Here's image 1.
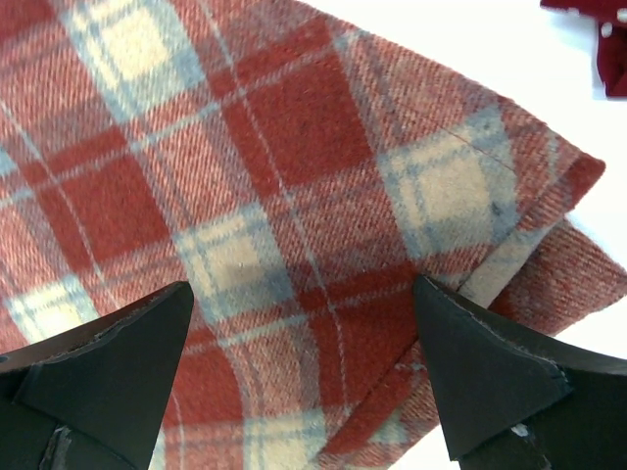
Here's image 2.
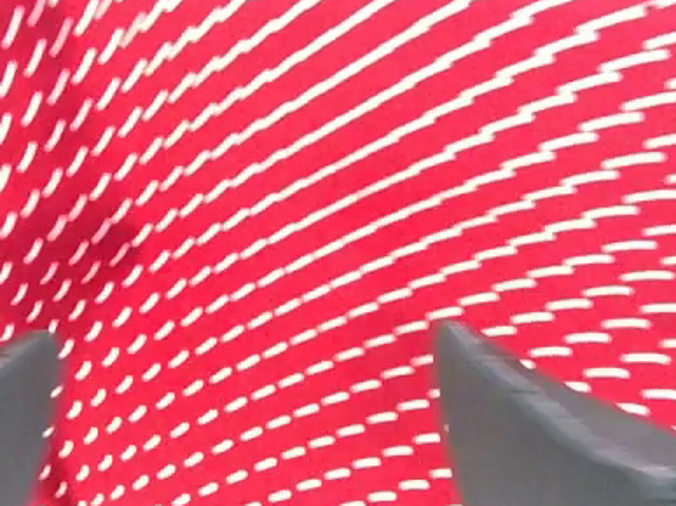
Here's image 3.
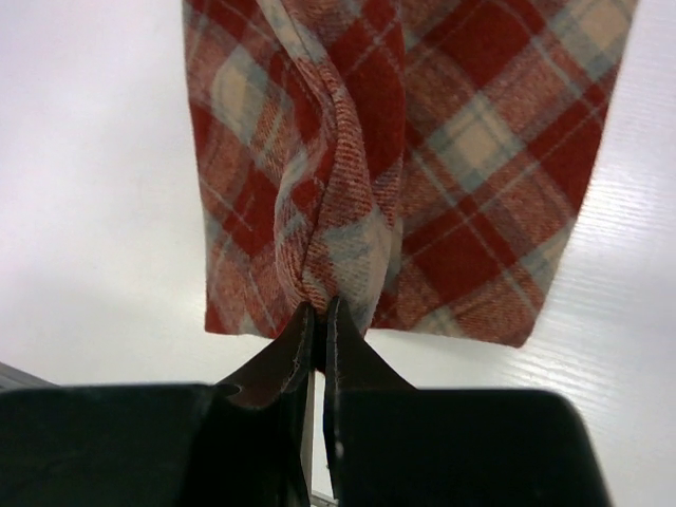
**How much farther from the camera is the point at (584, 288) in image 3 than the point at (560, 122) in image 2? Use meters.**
0.03

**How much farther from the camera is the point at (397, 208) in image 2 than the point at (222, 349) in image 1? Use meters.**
0.05

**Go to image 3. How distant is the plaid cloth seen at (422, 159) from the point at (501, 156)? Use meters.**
0.04

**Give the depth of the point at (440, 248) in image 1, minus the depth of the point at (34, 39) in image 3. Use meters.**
-0.19

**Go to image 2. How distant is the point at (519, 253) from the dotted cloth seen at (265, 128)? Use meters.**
0.09

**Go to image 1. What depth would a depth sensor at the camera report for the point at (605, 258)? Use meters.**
0.13

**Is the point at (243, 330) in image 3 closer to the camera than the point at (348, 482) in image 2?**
no

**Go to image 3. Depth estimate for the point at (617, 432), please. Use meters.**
0.25

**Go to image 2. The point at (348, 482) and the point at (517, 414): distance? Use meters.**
0.15

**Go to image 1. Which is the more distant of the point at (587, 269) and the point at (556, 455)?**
point at (587, 269)

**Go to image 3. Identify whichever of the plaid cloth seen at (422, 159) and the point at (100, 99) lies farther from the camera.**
point at (100, 99)

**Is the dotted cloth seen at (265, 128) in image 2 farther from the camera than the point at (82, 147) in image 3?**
no

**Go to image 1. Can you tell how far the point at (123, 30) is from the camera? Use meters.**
0.14

